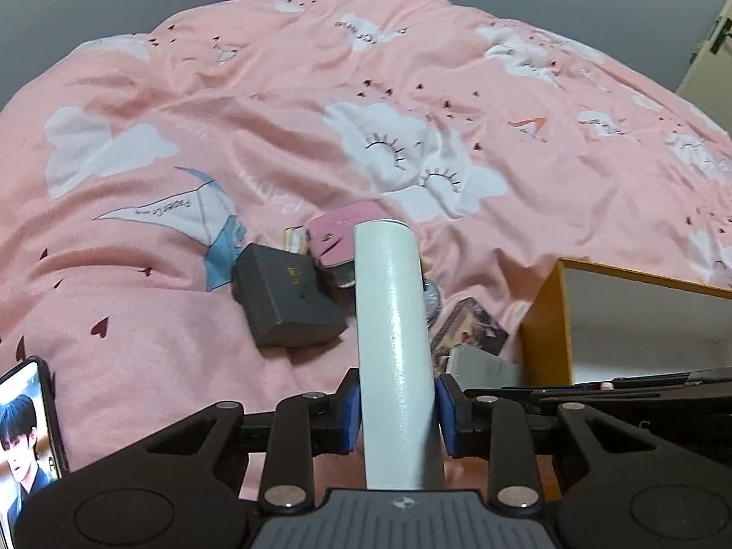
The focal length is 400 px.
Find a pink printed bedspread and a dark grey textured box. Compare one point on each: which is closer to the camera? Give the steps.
Pink printed bedspread: at (130, 170), depth ≈ 24.4 cm
Dark grey textured box: at (290, 308), depth ≈ 27.2 cm
Depths: 24.4 < 27.2
Closer: pink printed bedspread
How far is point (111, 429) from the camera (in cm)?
14.2
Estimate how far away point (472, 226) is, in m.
0.417
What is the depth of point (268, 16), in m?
0.553
